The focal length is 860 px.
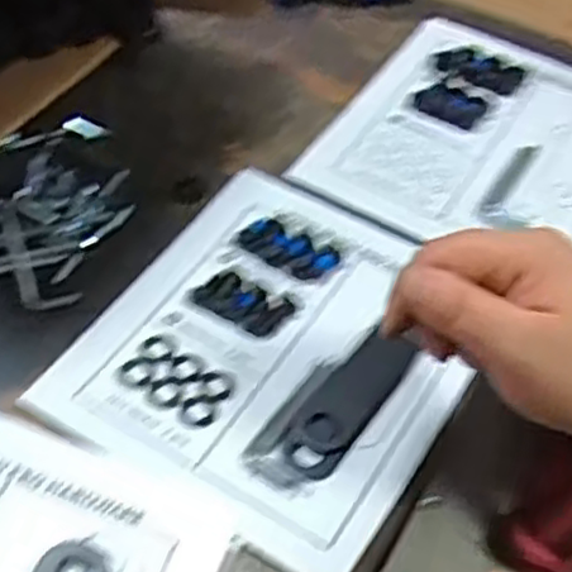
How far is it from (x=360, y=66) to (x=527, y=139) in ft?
0.458

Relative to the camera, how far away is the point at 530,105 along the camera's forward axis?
2.124ft

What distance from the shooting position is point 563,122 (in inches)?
25.31

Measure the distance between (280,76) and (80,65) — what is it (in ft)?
0.478

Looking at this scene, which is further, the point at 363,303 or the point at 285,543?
the point at 363,303

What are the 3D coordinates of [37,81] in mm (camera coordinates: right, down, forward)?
(-175, -143, 610)

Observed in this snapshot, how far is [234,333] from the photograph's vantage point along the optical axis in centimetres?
48.6

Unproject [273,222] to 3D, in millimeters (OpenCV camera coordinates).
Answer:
(-8, -38, 530)

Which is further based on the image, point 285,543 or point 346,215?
point 346,215

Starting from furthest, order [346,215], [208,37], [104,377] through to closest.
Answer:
1. [208,37]
2. [346,215]
3. [104,377]

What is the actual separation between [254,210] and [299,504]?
20.6cm

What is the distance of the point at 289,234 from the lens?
0.541m

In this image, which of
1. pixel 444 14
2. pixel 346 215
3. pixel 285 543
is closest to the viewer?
pixel 285 543

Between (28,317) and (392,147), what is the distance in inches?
10.81

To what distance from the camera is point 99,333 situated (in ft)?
1.574

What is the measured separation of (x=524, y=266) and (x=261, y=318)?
0.177 m

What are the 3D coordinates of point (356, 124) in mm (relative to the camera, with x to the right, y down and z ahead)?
(48, -111, 620)

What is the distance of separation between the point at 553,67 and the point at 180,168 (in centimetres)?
29.6

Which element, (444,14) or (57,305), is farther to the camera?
(444,14)

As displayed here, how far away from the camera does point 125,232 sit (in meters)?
0.538

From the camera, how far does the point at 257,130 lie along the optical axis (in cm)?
61.7

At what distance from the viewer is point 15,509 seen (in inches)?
13.48

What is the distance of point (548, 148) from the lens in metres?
0.617
